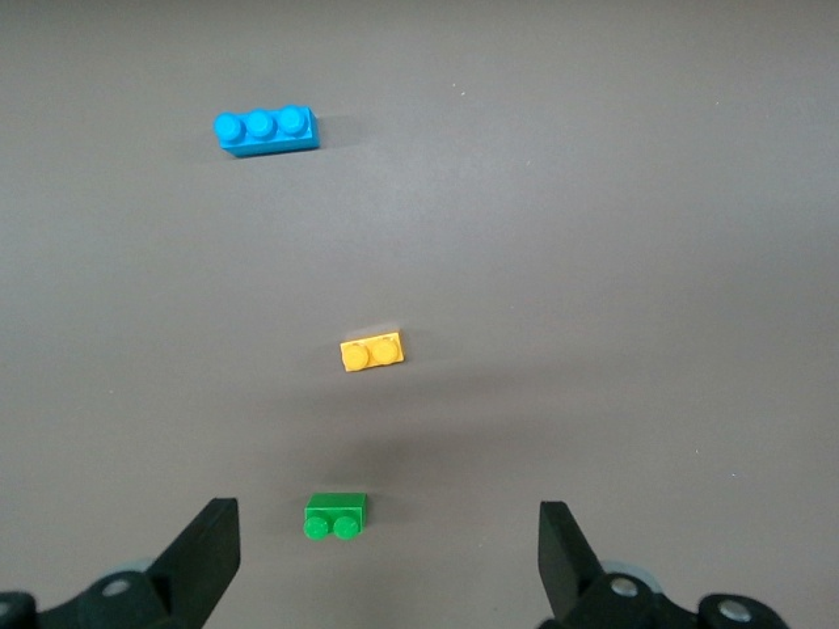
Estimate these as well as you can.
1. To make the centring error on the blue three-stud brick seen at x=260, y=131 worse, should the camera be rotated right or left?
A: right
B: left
A
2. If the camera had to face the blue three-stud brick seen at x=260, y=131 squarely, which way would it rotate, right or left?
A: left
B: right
A
